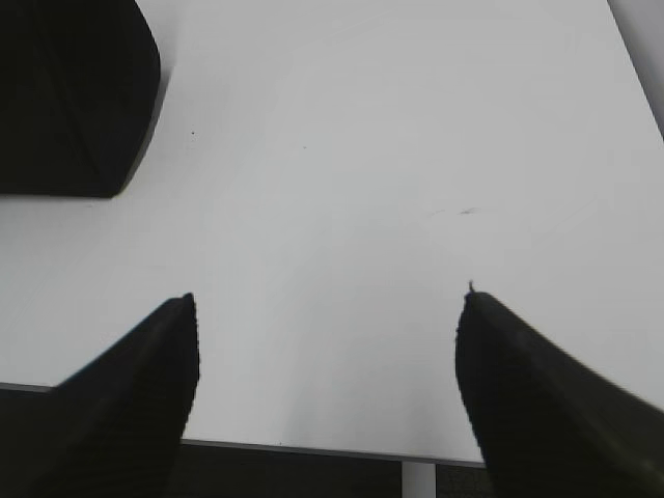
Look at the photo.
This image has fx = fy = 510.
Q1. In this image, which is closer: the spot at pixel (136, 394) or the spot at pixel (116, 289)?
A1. the spot at pixel (136, 394)

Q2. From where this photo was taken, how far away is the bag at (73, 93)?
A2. 0.338 meters

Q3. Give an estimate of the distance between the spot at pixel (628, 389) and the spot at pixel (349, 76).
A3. 0.342 meters

